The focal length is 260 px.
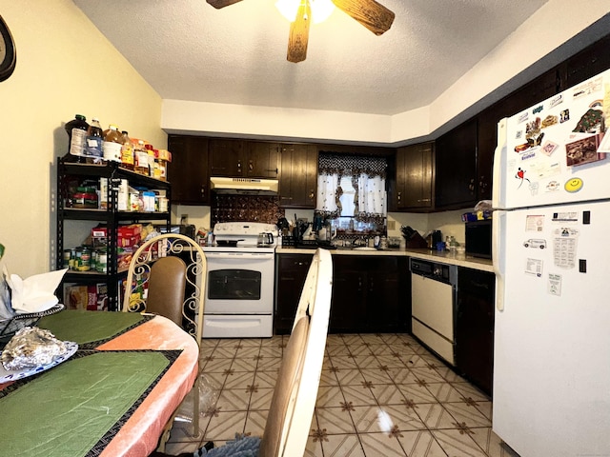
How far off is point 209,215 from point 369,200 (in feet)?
6.58

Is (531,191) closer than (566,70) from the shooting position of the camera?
Yes

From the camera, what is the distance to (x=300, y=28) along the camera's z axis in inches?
53.1

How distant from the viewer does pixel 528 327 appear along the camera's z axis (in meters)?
1.19

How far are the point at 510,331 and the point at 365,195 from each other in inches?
88.7

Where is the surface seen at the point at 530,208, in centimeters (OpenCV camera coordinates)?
(104, -9, 119)

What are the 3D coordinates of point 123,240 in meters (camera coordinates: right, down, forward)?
(-1.12, 0.07, 1.60)

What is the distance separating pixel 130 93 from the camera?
214 cm

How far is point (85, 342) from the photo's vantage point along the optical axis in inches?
31.7

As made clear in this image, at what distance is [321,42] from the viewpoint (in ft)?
5.91

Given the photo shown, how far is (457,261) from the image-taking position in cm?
199

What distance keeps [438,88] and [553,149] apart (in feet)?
5.19

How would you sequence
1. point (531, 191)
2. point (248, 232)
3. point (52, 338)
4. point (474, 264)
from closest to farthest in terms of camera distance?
point (52, 338), point (531, 191), point (474, 264), point (248, 232)

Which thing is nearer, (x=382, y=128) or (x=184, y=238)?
(x=184, y=238)

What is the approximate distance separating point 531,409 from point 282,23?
8.08 feet

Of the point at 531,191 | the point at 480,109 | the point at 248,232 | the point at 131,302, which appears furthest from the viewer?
the point at 248,232

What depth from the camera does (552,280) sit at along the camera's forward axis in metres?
1.09

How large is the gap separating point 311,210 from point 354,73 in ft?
5.24

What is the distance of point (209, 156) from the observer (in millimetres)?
2908

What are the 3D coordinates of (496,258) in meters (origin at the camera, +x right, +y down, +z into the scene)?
(1.00, 0.16, 1.35)

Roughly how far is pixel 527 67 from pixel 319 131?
175 centimetres

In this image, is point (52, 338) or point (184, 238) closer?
point (52, 338)

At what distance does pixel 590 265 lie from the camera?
96cm
